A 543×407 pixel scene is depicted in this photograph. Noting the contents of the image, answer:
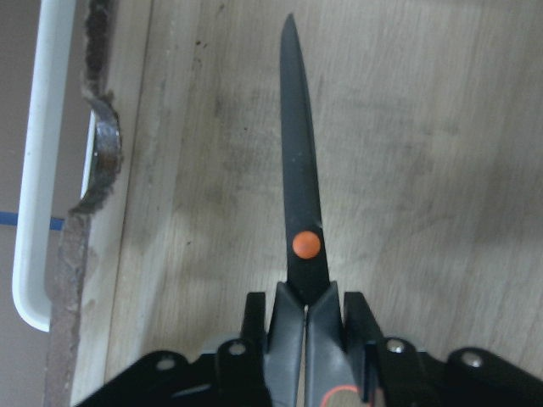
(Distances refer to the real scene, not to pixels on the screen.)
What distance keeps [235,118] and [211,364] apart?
119 mm

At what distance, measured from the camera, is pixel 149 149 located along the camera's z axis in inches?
6.32

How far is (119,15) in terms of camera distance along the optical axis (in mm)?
132

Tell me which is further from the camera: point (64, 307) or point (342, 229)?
point (342, 229)

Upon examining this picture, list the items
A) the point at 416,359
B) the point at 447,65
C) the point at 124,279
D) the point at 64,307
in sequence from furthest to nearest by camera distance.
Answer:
the point at 447,65
the point at 124,279
the point at 64,307
the point at 416,359

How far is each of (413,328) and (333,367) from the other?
3.29 inches

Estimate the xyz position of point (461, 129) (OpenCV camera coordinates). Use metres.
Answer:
(0.092, -0.036, 0.193)

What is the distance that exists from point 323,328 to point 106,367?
0.322 feet

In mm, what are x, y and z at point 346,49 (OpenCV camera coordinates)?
(34, -74, 189)

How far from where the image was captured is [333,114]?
0.635ft

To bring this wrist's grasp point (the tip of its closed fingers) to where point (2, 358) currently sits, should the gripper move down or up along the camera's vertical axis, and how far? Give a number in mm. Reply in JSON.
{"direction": "down", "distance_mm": 67}

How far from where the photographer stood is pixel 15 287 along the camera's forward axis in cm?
16.6

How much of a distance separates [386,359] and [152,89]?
5.10 inches

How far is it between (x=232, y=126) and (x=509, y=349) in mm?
187

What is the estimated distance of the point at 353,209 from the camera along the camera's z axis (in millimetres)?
199

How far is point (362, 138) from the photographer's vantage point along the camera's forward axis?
0.638 feet

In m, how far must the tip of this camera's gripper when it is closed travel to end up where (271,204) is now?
0.071

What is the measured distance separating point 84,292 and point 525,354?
21.9cm

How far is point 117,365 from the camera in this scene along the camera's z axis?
0.171 metres

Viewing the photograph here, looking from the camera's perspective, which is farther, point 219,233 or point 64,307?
point 219,233

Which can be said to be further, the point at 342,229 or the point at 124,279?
the point at 342,229

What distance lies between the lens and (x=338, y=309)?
0.143m

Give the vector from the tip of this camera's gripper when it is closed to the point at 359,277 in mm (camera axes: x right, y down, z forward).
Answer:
(32, -19, 43)

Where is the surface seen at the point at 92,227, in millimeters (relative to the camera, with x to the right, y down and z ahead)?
(-65, 9, 138)

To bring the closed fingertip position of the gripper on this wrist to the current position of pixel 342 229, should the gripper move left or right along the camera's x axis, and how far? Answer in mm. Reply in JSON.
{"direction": "right", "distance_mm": 22}

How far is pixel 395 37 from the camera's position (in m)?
0.189

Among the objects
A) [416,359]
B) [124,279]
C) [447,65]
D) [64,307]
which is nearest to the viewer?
[416,359]
